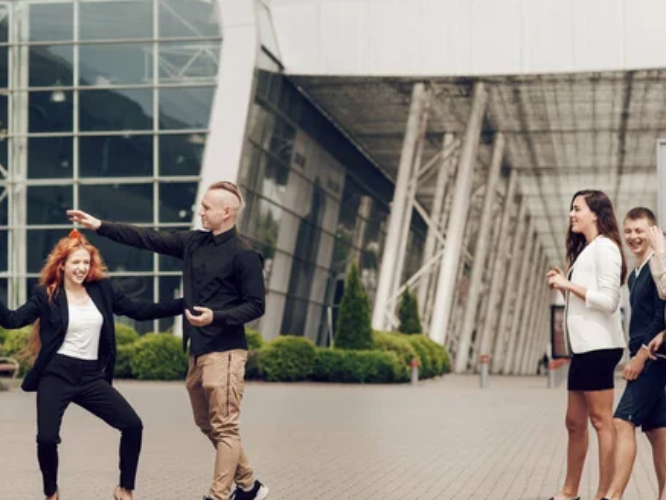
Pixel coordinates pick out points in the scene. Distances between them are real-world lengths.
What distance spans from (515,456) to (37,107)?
23484 millimetres

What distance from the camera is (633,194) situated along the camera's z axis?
202ft

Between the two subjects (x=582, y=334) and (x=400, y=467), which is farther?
(x=400, y=467)

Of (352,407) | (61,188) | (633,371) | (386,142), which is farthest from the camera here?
(386,142)

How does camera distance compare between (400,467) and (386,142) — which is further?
(386,142)

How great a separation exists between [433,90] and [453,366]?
14373 mm

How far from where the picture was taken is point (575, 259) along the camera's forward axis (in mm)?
9606

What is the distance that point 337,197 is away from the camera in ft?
150

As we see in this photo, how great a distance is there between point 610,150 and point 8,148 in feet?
66.8

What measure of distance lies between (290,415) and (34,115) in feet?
55.9

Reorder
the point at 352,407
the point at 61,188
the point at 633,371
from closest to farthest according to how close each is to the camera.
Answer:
1. the point at 633,371
2. the point at 352,407
3. the point at 61,188

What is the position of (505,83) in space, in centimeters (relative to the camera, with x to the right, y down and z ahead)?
(402, -390, 3705)

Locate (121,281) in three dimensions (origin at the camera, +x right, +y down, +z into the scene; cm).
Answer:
(-463, 68, 3446)

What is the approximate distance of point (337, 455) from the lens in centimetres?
1425

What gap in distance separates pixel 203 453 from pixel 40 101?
74.1 feet

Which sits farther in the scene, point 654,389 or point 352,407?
point 352,407

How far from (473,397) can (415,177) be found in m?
14.4

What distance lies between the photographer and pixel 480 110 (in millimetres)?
38032

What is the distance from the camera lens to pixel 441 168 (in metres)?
43.4

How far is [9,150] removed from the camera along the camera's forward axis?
3562 centimetres

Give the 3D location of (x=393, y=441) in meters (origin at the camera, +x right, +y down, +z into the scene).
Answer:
(0.62, 1.94, 16.03)

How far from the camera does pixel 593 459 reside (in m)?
13.8

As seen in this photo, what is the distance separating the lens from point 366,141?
1782 inches
